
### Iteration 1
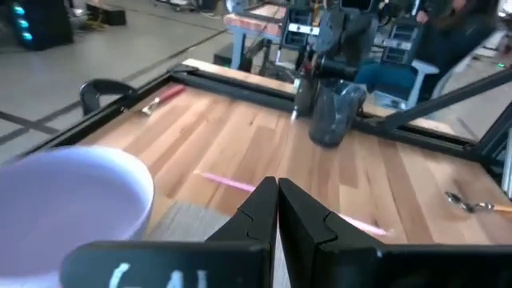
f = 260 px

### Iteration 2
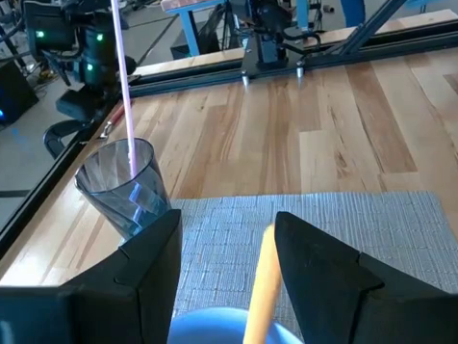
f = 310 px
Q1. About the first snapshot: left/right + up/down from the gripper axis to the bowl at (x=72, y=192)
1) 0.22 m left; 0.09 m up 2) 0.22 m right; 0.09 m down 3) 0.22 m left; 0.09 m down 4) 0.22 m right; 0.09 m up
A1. 3)

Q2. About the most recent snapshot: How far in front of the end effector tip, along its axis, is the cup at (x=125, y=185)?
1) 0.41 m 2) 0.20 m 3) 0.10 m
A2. 2)

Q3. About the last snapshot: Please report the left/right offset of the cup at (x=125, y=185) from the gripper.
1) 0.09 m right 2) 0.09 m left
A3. 2)

